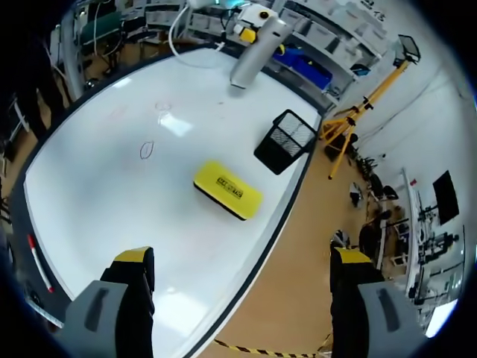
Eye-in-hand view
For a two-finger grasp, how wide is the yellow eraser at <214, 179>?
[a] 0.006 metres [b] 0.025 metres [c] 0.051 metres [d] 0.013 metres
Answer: c
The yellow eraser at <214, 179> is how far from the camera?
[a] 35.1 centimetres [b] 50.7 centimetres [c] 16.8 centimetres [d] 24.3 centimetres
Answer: d
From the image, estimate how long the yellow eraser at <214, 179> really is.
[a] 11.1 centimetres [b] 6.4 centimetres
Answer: a
